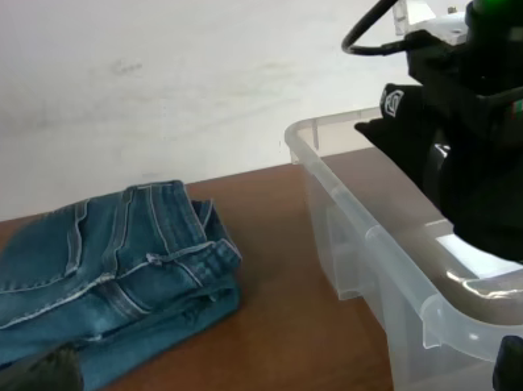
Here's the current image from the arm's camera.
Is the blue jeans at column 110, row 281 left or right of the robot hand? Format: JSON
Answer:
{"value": "left"}
